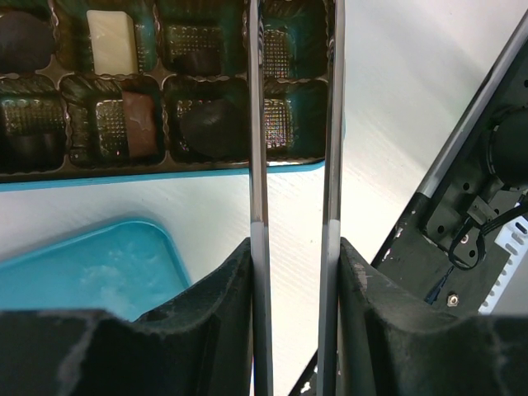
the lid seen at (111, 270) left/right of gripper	Left
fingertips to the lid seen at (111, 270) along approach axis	0.023 meters
